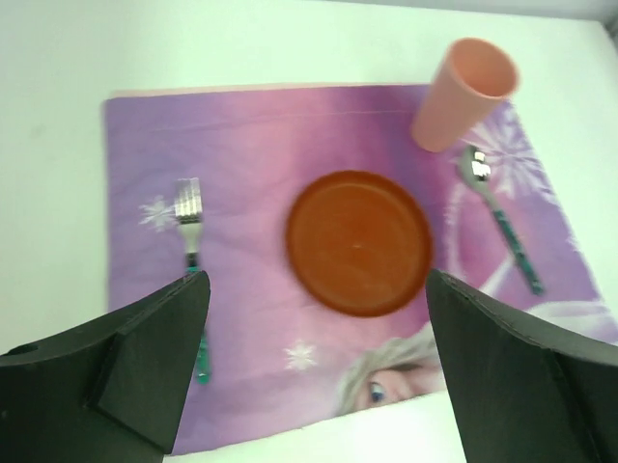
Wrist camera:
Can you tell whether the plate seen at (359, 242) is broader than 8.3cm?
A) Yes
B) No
A)
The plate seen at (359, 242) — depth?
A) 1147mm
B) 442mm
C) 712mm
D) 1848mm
B)
